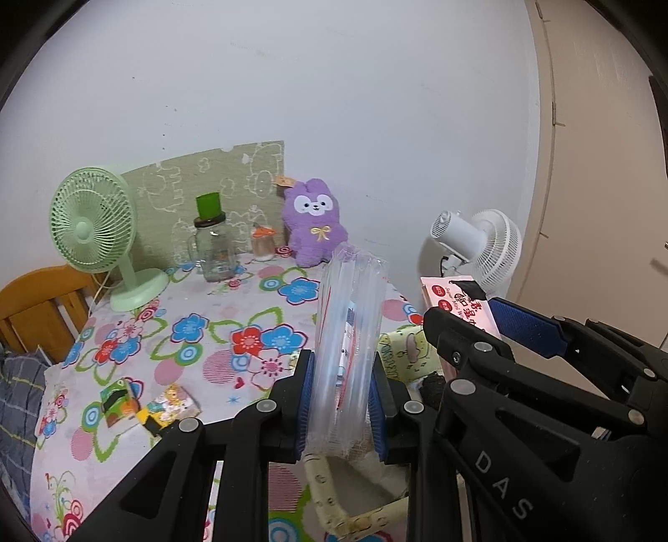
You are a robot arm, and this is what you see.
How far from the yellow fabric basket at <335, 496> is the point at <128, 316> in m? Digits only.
0.527
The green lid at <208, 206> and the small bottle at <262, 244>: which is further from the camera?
small bottle
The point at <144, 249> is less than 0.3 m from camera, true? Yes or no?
no
